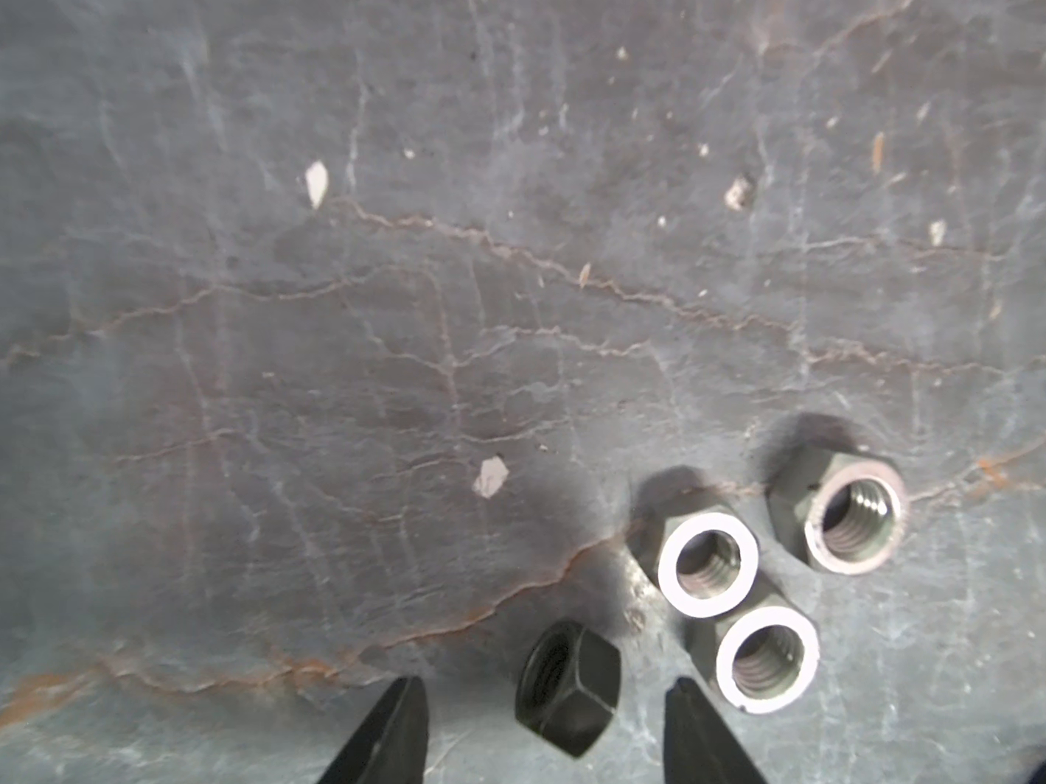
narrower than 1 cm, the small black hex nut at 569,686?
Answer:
no
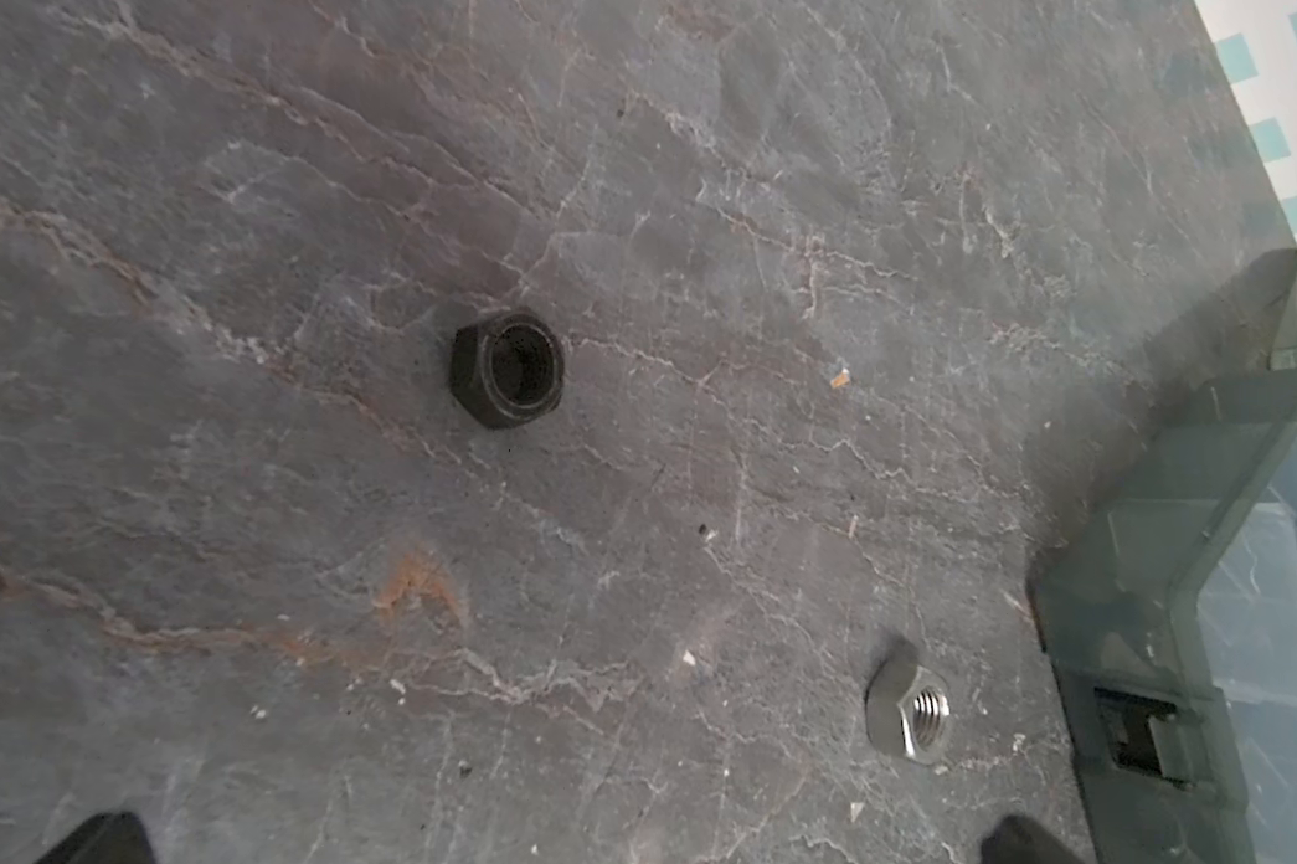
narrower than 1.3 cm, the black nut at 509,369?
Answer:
no
